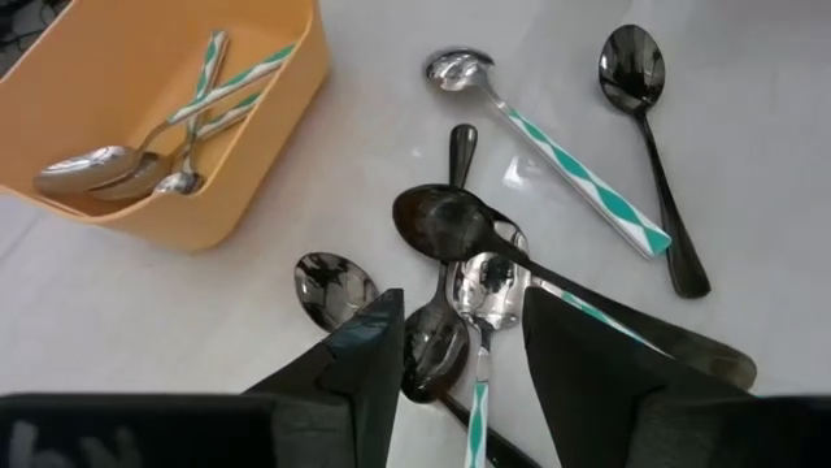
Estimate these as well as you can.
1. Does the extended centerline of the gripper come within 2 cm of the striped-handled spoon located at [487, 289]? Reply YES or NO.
NO
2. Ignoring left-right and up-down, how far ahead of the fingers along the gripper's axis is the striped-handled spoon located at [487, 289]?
Approximately 11 cm.
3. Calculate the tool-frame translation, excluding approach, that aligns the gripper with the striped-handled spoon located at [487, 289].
Right: 3 cm, down: 5 cm.
